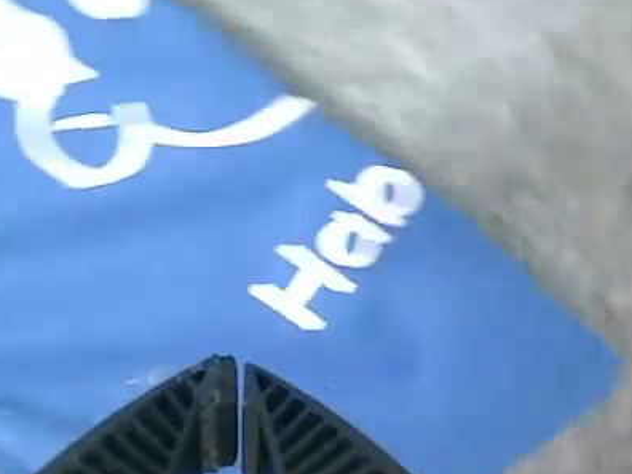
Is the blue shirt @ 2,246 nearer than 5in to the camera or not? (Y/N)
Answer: N
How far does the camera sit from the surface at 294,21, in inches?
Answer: About 7.1in
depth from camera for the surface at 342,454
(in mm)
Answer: About 104mm
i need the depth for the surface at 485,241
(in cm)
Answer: About 20.2cm
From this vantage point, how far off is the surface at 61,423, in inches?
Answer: About 8.1in
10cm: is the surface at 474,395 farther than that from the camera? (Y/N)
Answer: Y
